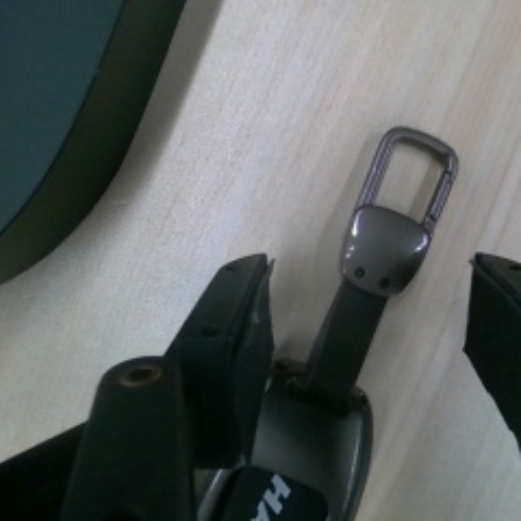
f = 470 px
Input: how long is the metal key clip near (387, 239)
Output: 4.3 cm
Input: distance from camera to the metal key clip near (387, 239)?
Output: 11.7 cm
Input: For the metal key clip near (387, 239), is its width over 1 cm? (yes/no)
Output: yes
